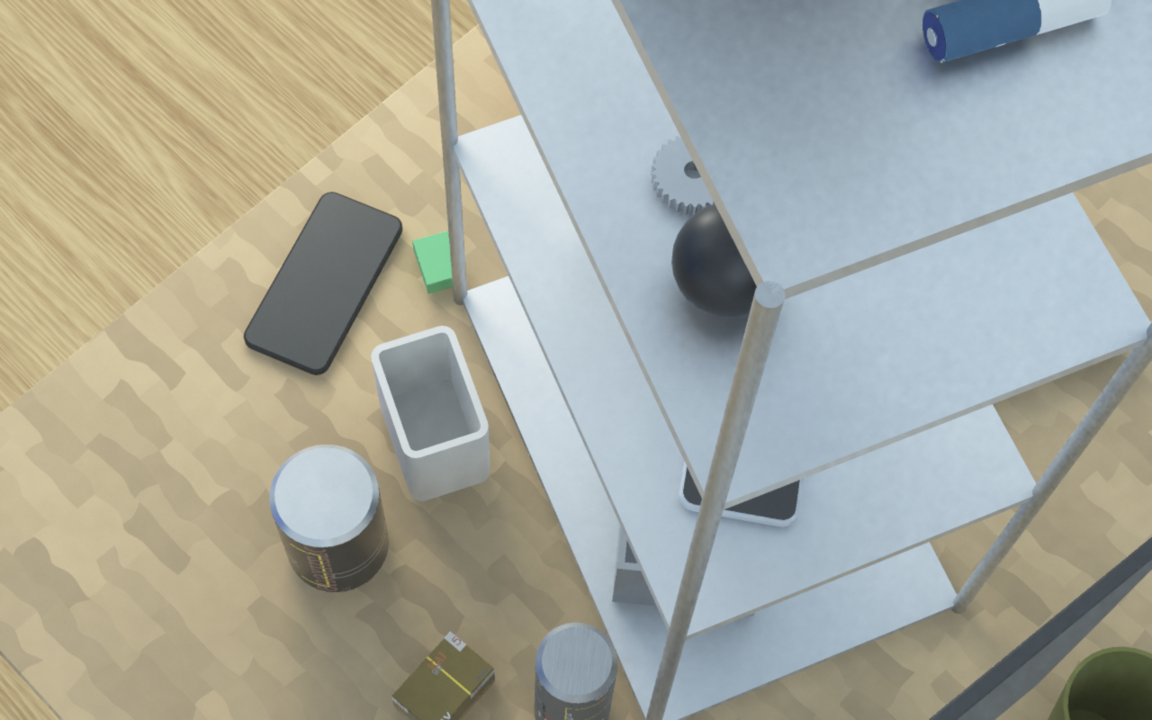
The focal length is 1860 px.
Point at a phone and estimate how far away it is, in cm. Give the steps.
Position in the image: (323, 283)
Opposite edges: (284, 261), (362, 304)
Apparent size = √((362 - 284)² + (304 - 261)²) = 89 px
Real size ≈ 7.1 cm
Distance = focal length · real size / apparent size = 1860 · 7.1 / 89 = 148.4 cm
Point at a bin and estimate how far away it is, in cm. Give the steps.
Position in the image: (432, 412)
Opposite edges: (407, 336), (458, 490)
Apparent size = √((458 - 407)² + (490 - 336)²) = 162 px
Real size ≈ 12.1 cm
Distance = focal length · real size / apparent size = 1860 · 12.1 / 162 = 138.9 cm
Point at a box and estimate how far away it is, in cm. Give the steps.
Position in the image: (445, 683)
Opposite edges: (419, 666), (468, 709)
Apparent size = √((468 - 419)² + (709 - 666)²) = 65 px
Real size ≈ 4.5 cm
Distance = focal length · real size / apparent size = 1860 · 4.5 / 65 = 128.8 cm
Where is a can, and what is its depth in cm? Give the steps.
Position in the image: (330, 517)
Opposite edges: (278, 531), (382, 505)
Apparent size = √((382 - 278)² + (531 - 505)²) = 107 px
Real size ≈ 7.1 cm
Distance = focal length · real size / apparent size = 1860 · 7.1 / 107 = 123.4 cm
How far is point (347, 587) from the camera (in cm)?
132.9
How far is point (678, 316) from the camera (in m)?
0.922
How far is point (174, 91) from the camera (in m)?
2.511
